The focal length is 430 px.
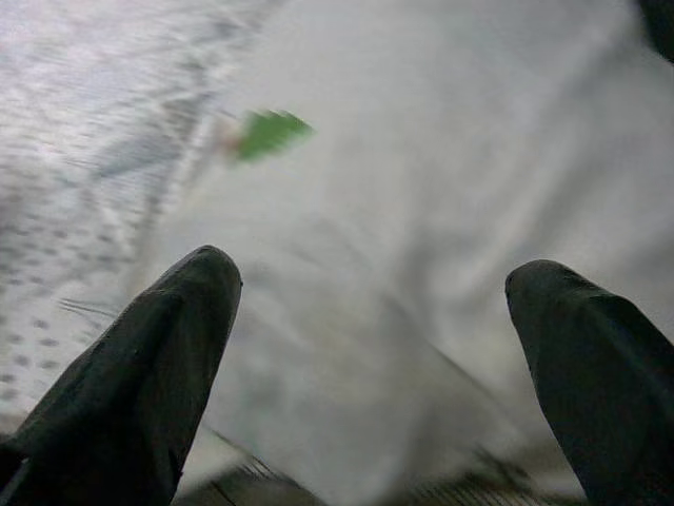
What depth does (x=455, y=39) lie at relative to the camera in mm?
226

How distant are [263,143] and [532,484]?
8.69 inches

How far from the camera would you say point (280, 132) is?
22.8cm

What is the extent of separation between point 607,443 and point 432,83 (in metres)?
0.181

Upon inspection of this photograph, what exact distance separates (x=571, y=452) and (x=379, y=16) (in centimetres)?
24.3

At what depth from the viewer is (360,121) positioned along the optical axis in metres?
0.211

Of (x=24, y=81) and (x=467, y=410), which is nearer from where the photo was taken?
(x=467, y=410)

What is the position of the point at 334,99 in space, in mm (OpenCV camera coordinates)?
(-2, -78, 225)

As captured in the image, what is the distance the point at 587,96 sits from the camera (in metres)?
0.199

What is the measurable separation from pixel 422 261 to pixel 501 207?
0.129ft

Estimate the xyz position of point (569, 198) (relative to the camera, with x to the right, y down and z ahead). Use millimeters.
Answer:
(94, -21, 174)

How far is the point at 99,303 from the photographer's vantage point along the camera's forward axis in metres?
0.315

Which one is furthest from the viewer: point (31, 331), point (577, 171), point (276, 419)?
point (31, 331)

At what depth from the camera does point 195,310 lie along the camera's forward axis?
3.05 inches

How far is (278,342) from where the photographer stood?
0.655ft

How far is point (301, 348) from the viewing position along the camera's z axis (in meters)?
0.196

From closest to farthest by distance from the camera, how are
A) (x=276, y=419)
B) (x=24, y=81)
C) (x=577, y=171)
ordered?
(x=577, y=171) < (x=276, y=419) < (x=24, y=81)

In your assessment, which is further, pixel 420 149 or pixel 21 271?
pixel 21 271

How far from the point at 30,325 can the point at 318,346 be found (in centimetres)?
23.1

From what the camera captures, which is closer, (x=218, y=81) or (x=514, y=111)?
(x=514, y=111)

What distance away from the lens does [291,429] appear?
0.206 m

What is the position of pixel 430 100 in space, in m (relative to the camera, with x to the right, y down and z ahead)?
(0.044, -0.072, 0.207)

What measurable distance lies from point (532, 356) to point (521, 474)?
0.492ft
